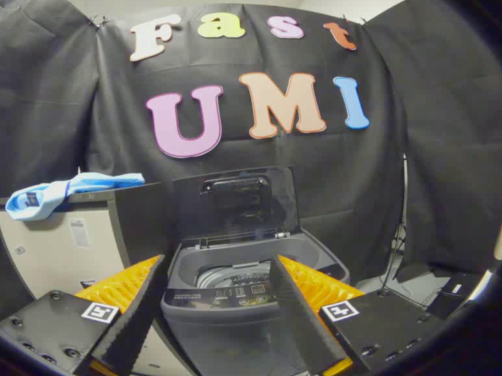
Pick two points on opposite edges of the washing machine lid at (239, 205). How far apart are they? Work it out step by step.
Actual size ≈ 32.8 cm
Endpoints: (177, 213), (295, 198)
Size in pixels = √((295 - 177)² + (213 - 198)²) = 119 px
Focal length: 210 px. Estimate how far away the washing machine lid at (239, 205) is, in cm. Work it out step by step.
Distance = focal length × actual size / size in pixels = 210 × 32.8 / 119 = 57.9 cm
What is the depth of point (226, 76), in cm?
72.3
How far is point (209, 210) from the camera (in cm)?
56.5
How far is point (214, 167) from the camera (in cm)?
77.4
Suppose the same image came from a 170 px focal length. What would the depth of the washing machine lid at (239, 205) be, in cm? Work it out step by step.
Distance = focal length × actual size / size in pixels = 170 × 32.8 / 119 = 46.9 cm
